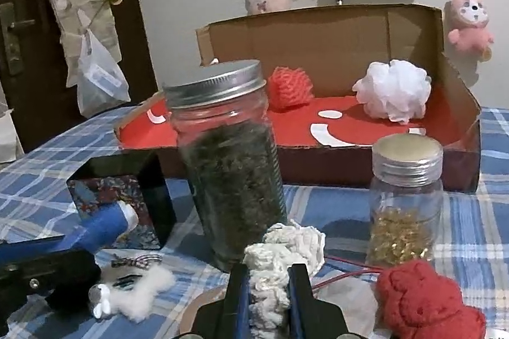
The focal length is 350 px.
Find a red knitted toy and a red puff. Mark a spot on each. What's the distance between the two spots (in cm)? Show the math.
Red knitted toy: at (427, 317), depth ≈ 13.7 cm
Red puff: at (292, 87), depth ≈ 45.4 cm
Gap across the image ≈ 19.7 cm
Depth gap = 45.4 − 13.7 = 31.7 cm
Total distance = √(gap across the image² + depth gap²) = √(19.7² + 31.7²) = 37.3 cm
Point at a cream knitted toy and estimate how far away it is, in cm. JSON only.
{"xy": [269, 295], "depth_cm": 10.6}
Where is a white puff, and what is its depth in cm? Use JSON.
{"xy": [393, 89], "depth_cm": 37.6}
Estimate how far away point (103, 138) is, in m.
0.531
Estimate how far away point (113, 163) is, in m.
0.249
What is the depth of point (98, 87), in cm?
112.6
